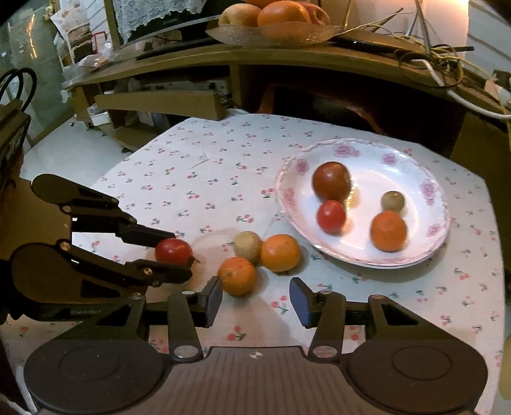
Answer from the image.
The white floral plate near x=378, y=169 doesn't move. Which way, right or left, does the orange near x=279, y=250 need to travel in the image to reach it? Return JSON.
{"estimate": "right"}
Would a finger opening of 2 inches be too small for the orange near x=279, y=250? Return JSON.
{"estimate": false}
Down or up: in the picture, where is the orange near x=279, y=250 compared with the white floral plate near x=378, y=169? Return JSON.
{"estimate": "down"}
